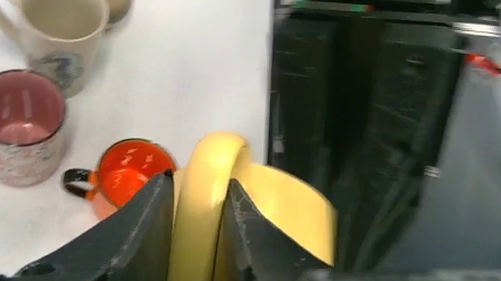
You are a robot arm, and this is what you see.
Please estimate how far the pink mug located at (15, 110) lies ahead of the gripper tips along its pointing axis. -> The pink mug located at (15, 110): 251 mm.
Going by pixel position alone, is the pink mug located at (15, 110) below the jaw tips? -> No.
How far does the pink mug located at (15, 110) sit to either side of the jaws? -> For the pink mug located at (15, 110): 220 mm to the left.
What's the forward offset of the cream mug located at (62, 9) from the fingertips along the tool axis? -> Approx. 351 mm.
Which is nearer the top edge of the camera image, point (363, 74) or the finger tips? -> Point (363, 74) is nearer the top of the camera image than the finger tips.
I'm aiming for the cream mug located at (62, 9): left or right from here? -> left
